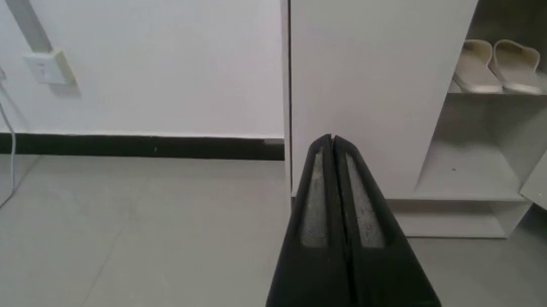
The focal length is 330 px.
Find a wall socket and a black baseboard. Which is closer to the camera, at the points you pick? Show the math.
Wall socket: pixel (45, 68), depth ≈ 74.0 cm
Black baseboard: pixel (135, 147), depth ≈ 90.2 cm
Depths: 74.0 < 90.2
Closer: wall socket
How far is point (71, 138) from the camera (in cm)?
88.5
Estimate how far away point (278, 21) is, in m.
0.688
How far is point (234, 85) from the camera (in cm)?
79.2
